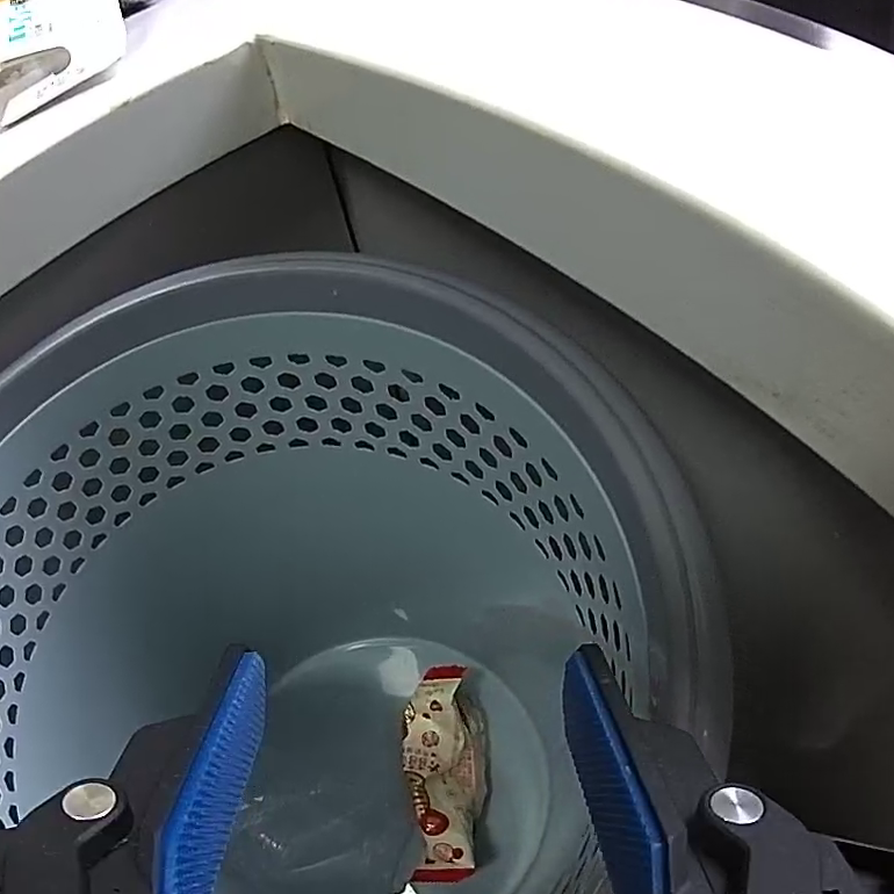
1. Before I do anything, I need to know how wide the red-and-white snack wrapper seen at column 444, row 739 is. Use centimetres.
4cm, roughly.
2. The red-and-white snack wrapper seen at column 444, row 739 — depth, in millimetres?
That's 368mm.
